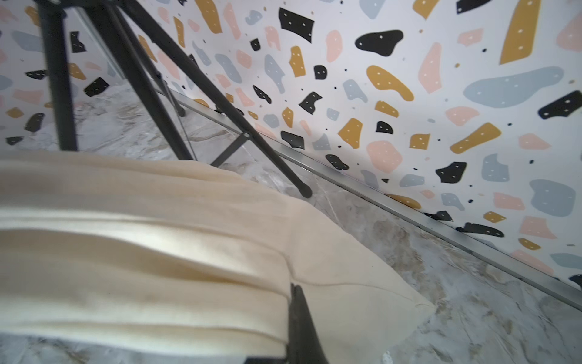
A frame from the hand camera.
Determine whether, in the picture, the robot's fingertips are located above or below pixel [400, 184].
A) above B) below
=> B)
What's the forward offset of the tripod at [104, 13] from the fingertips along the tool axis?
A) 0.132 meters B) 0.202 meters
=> A)
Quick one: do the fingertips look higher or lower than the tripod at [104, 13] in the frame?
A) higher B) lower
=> B)
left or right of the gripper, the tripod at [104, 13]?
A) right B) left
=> B)
